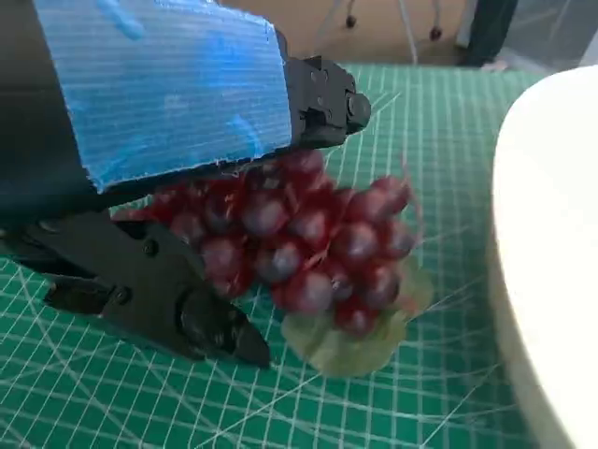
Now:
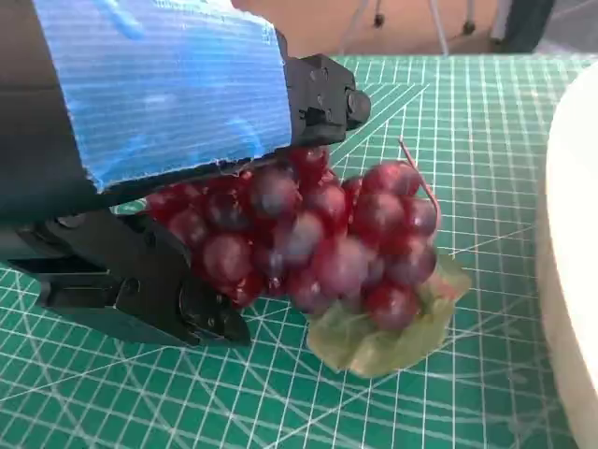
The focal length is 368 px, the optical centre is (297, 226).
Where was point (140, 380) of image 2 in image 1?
[147, 357]
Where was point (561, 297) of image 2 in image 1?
[499, 271]
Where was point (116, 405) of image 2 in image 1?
[126, 378]
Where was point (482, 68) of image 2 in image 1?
[447, 78]
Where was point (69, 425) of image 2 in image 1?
[84, 396]
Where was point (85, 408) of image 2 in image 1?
[97, 382]
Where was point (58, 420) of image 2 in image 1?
[72, 393]
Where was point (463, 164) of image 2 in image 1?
[430, 166]
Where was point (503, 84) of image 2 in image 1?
[465, 95]
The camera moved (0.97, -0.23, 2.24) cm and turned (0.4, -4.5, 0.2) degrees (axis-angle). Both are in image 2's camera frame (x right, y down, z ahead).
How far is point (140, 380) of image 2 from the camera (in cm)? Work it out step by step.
In image 1: (147, 357)
Lens distortion: small
Corrected for the turn = (147, 357) rotated by (-0.4, 4.5, -0.2) degrees = (180, 357)
Disparity in x = 180 − 140 = 40 px
Pixels from centre = 180 − 297 = -117 px
Depth = (focal length × move right − pixels from centre × move ahead) ÷ disparity = (368 × 0.97 − (-117) × 2.24) ÷ 40 = (356.96 − (-262.08)) ÷ 40 = 619.04 ÷ 40 = 15.5 cm
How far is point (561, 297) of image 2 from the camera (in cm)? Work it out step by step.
In image 1: (499, 271)
Lens distortion: small
Corrected for the turn = (499, 271) rotated by (-0.4, 4.5, -0.2) degrees = (539, 275)
Disparity in x = 539 − 561 = -22 px
Pixels from centre = 539 − 297 = 242 px
Depth = (focal length × move right − pixels from centre × move ahead) ÷ disparity = (368 × 0.97 − 242 × 2.24) ÷ (-22) = (356.96 − 542.08) ÷ (-22) = -185.12 ÷ (-22) = 8.4 cm
